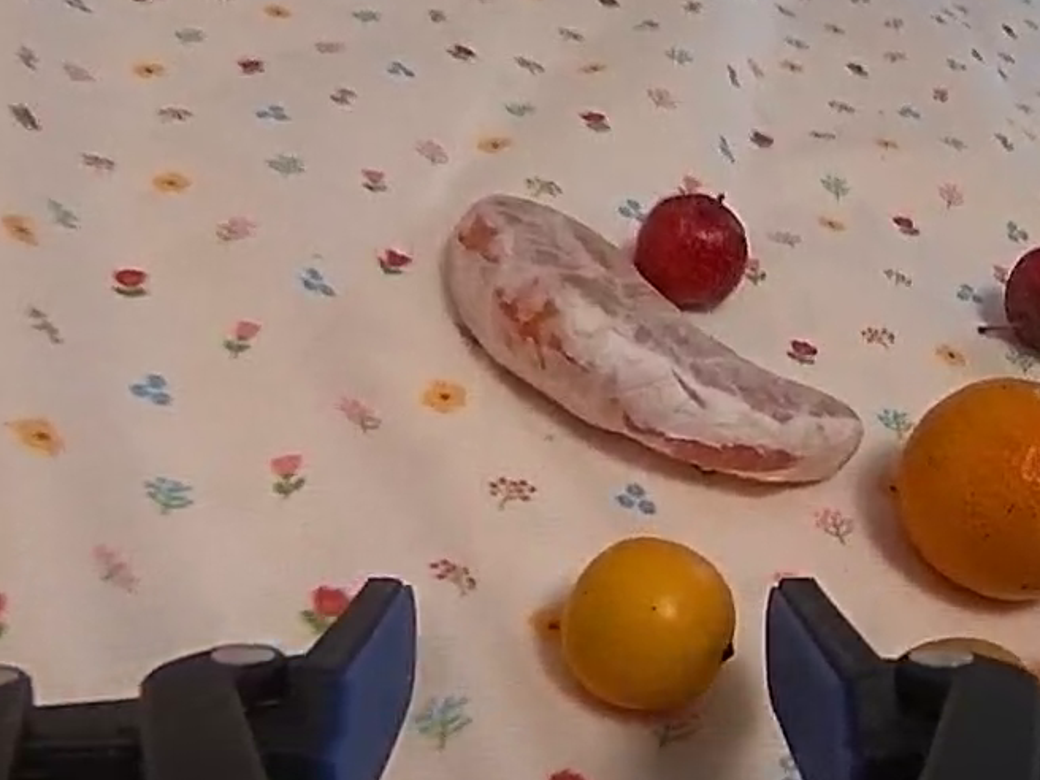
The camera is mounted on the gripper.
The small yellow-orange fruit at pixel 647,625 is roughly 1.0 inches across.
